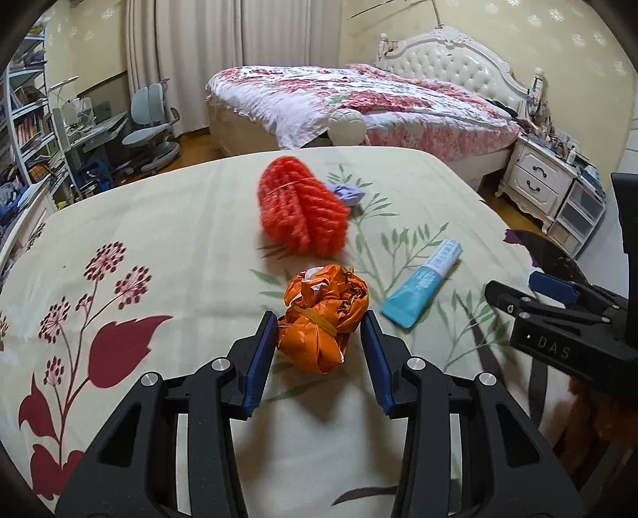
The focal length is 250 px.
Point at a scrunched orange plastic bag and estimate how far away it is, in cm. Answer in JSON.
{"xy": [326, 301], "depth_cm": 10.8}
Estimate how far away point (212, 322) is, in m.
0.143
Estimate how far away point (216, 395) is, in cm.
6.1
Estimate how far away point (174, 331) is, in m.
0.136
